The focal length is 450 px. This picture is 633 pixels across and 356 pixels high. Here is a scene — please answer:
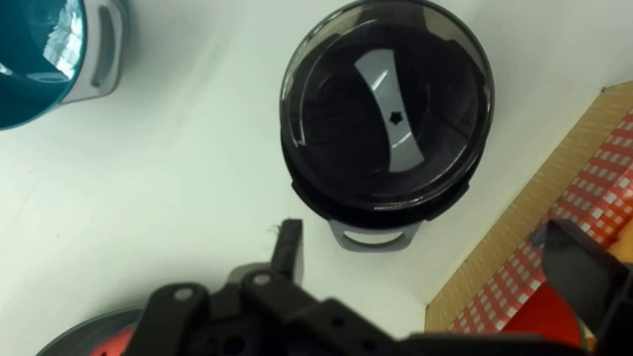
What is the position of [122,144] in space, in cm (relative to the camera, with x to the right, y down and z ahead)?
(-13.4, -2.3, 31.7)

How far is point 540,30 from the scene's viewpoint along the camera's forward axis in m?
0.30

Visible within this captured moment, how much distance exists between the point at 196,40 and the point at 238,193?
11.0cm

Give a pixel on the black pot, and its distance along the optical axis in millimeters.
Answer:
(380, 217), 256 millimeters

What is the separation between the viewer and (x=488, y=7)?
0.30 meters

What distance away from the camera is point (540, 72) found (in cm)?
31.4

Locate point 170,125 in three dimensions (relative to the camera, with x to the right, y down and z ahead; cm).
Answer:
(-10.1, -3.7, 31.4)

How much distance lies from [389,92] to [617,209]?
24.3 cm

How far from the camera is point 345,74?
0.733ft

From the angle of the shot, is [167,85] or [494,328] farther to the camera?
[167,85]

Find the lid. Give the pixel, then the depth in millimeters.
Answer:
[334, 133], 233 millimeters

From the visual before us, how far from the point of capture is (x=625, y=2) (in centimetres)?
30.1

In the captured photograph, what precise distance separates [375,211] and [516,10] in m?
0.18

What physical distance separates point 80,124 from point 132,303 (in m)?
0.14

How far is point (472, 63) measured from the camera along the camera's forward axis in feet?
0.73

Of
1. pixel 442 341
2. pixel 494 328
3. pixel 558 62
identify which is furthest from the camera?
pixel 558 62

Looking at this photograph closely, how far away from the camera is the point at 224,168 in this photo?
1.070ft

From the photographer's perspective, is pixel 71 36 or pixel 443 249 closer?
pixel 71 36

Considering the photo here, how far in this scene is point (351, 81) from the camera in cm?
22.4
